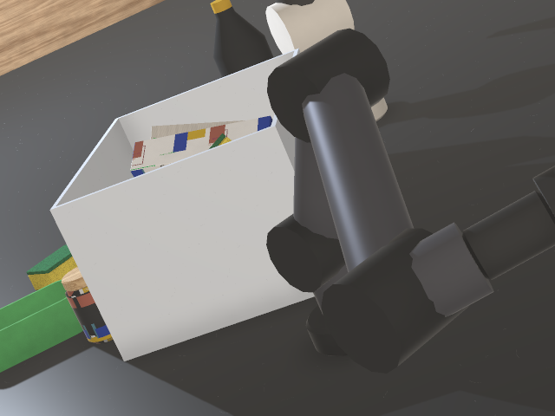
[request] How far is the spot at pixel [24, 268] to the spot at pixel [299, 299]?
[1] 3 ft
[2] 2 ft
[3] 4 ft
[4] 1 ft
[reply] [1]
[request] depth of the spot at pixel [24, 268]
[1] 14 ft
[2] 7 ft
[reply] [2]
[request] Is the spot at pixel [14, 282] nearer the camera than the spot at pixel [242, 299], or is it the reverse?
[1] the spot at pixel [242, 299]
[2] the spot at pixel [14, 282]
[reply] [1]
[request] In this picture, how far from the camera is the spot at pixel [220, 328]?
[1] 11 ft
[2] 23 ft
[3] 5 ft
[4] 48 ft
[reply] [3]
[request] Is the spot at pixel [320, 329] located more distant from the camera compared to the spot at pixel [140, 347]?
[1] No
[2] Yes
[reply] [1]
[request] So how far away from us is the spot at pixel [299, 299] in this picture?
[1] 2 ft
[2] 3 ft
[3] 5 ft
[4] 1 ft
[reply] [3]
